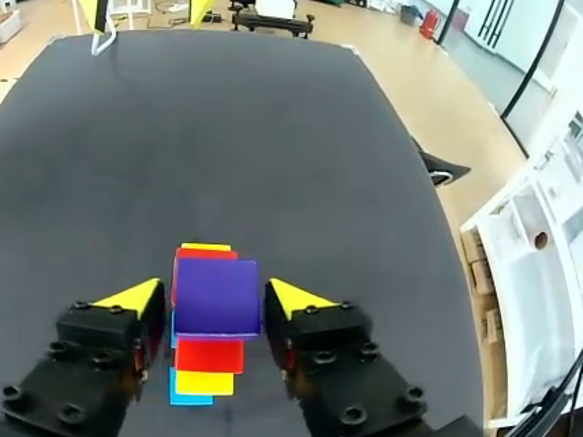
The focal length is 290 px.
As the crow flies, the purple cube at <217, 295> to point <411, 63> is 304.4 centimeters.
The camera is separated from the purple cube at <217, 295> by 9.2 centimeters.
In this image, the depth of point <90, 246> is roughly 22.2 centimeters.
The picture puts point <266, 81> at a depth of 40.5 centimeters.
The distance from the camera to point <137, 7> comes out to 181.1 centimeters.
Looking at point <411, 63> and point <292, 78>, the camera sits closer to point <292, 78>.
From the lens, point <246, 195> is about 29.6 centimeters away.
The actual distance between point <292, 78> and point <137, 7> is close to 254.9 centimeters.
